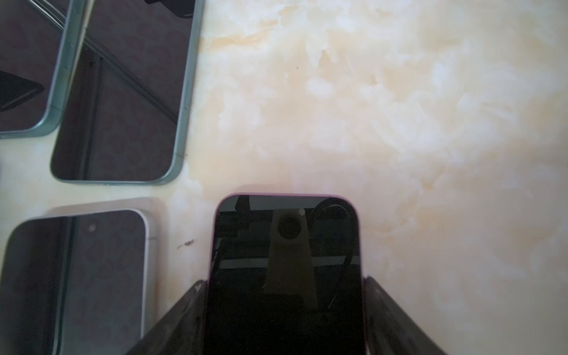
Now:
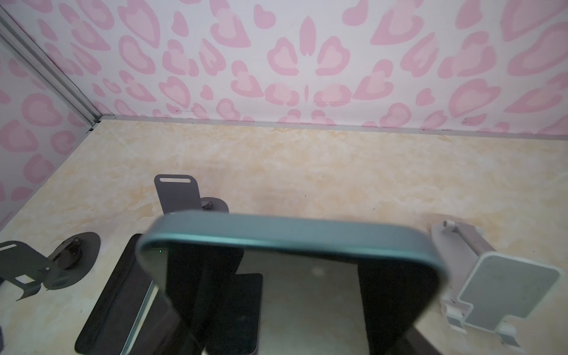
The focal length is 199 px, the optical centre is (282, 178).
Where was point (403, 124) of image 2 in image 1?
out of view
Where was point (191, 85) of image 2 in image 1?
out of view
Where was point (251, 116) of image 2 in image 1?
out of view
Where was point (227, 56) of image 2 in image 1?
out of view
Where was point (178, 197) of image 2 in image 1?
out of view
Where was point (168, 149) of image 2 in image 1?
out of view
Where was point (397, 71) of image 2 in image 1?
out of view
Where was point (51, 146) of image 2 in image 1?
out of view
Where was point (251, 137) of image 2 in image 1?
out of view
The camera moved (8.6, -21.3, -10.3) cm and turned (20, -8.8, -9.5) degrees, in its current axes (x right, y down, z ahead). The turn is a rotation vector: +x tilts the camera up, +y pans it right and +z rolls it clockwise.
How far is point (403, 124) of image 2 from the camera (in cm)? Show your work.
Match in image 1: out of view, so can't triangulate
Depth ≈ 43.3 cm
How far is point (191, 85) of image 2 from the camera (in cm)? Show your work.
Match in image 1: out of view, so can't triangulate
Depth ≈ 44.7 cm
